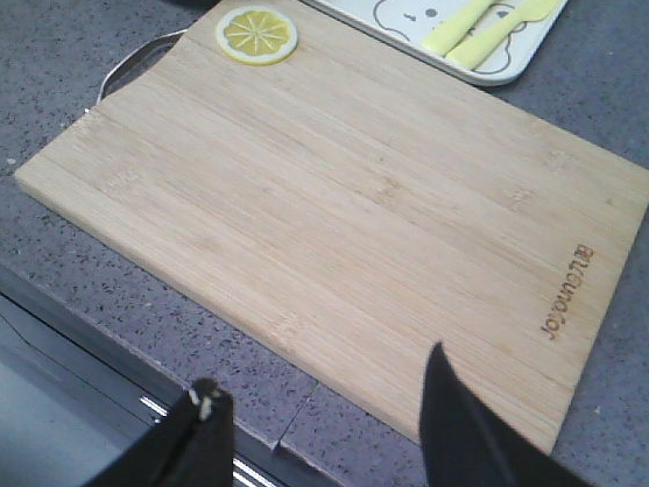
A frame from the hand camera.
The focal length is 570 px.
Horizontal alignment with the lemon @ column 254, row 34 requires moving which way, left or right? left
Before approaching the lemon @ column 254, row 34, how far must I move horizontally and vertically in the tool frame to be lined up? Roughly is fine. 0.05 meters to the left, then 0.08 meters up
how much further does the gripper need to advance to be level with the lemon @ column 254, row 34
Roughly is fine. 0.34 meters
